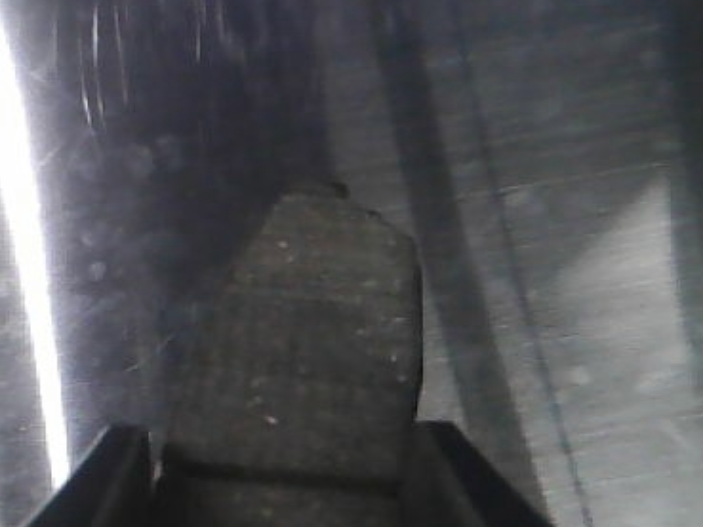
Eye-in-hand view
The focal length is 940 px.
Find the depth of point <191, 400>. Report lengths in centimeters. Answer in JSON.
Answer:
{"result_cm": 12.4}
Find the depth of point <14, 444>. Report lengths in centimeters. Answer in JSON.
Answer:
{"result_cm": 20.4}
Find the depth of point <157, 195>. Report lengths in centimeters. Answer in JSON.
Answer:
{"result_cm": 21.2}
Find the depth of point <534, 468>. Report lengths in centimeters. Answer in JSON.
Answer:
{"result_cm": 21.7}
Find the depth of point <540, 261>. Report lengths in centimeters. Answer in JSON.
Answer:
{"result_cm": 22.2}
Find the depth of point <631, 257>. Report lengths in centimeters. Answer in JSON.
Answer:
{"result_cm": 22.4}
